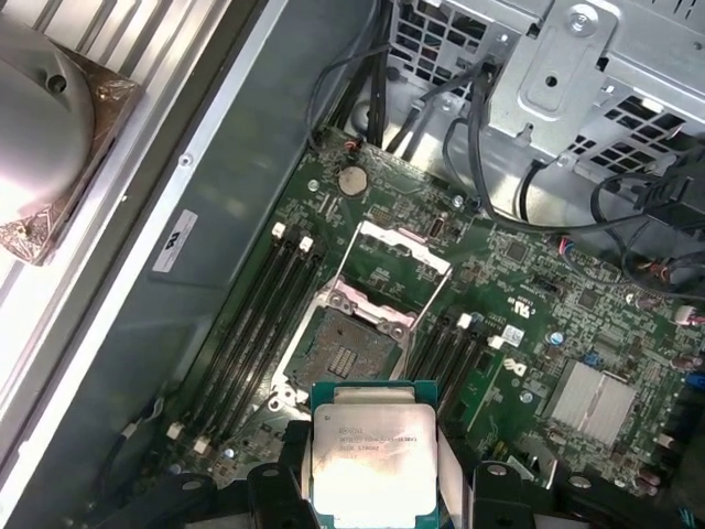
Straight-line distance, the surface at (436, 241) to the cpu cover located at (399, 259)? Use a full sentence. The distance from the surface at (436, 241) to the cpu cover located at (399, 259) is 2.9 cm.
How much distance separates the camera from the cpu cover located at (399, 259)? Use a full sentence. The distance between the lens and the cpu cover located at (399, 259) is 30.2 cm.
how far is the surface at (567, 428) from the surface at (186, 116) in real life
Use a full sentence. The real-world distance between the surface at (186, 116) and the surface at (567, 428) is approximately 29.2 cm.
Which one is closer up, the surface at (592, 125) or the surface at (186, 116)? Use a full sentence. Checking the surface at (592, 125) against the surface at (186, 116), the one with less depth is the surface at (186, 116).
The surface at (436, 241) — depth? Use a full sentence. Looking through the camera, the surface at (436, 241) is about 30.3 cm away.
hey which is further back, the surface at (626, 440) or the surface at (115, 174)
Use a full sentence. Looking at the surface at (626, 440) and the surface at (115, 174), the one further back is the surface at (115, 174).
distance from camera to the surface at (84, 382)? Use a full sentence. The surface at (84, 382) has a depth from the camera of 15.8 cm.
